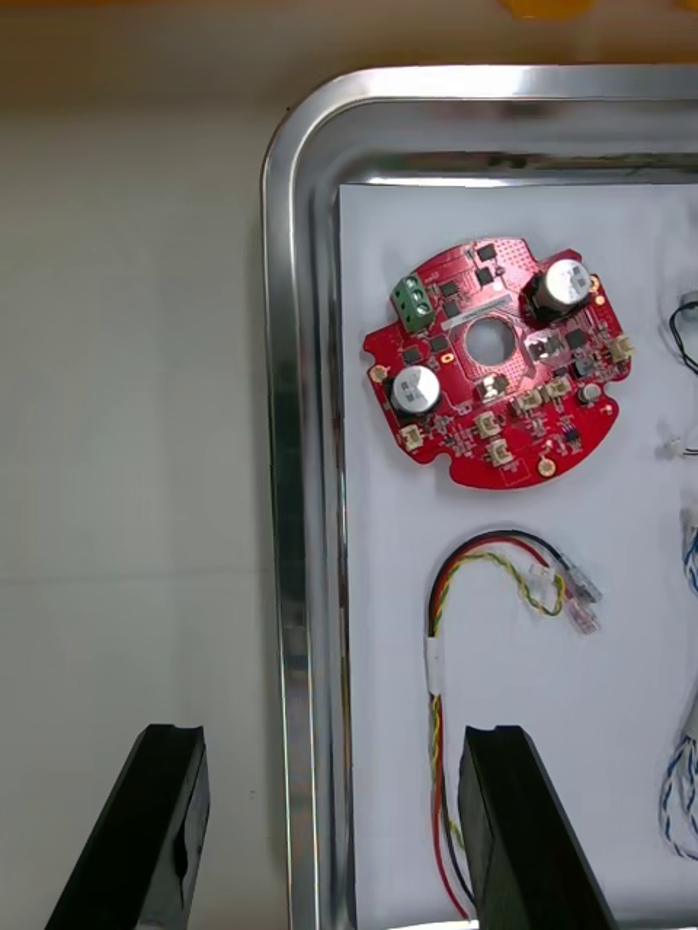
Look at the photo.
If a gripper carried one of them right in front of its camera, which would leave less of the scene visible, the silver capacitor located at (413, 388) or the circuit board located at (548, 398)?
the circuit board
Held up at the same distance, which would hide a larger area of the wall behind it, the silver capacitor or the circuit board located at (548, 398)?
the circuit board
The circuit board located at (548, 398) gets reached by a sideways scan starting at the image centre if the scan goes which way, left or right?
right
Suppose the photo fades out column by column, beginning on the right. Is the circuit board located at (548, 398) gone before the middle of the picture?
yes
